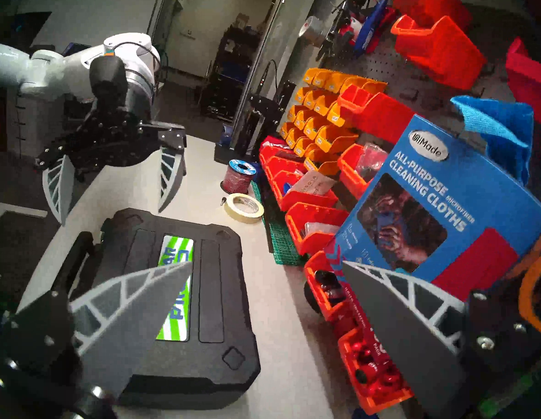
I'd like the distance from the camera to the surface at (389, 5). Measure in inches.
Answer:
That's 16.7 inches.
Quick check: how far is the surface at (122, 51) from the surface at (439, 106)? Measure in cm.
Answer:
About 57.3 centimeters.
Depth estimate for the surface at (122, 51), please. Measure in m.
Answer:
0.271 meters or so.
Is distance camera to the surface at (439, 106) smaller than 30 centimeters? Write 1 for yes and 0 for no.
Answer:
0
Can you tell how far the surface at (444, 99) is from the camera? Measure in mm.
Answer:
The surface at (444, 99) sits about 387 millimeters away.
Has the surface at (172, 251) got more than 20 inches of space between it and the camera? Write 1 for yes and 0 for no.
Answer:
0
